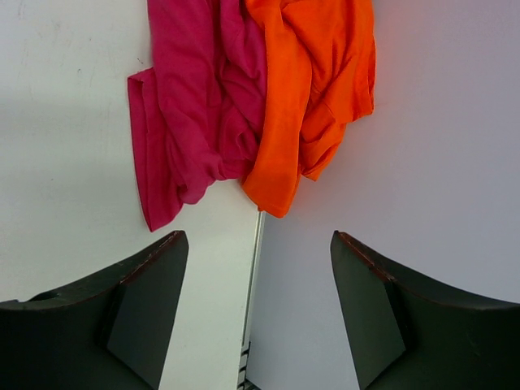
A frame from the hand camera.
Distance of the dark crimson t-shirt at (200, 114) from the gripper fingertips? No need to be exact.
20 centimetres.

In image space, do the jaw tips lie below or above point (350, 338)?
Above.

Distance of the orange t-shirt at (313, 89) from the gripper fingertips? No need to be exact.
25 centimetres.

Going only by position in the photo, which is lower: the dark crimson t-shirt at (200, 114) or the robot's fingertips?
The robot's fingertips.

